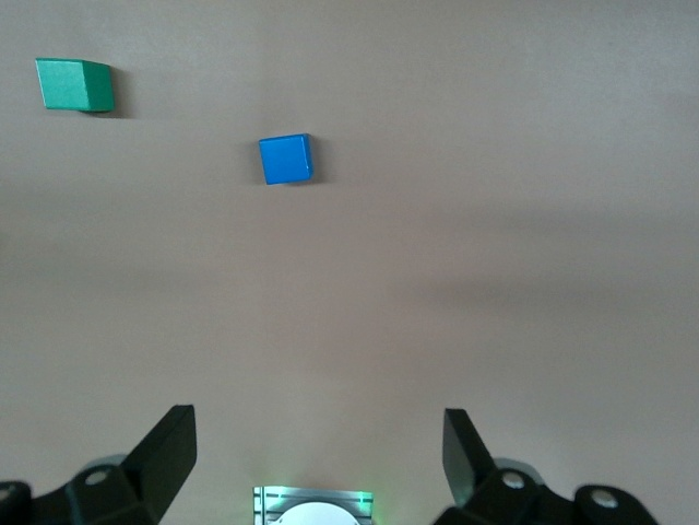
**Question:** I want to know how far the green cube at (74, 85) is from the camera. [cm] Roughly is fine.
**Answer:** ~44 centimeters

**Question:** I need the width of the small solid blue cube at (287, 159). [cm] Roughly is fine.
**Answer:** ~6 centimeters

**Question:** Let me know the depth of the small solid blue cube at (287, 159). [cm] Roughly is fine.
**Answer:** ~47 centimeters

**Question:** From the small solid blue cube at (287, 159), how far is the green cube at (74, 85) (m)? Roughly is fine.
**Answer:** ~0.23 meters

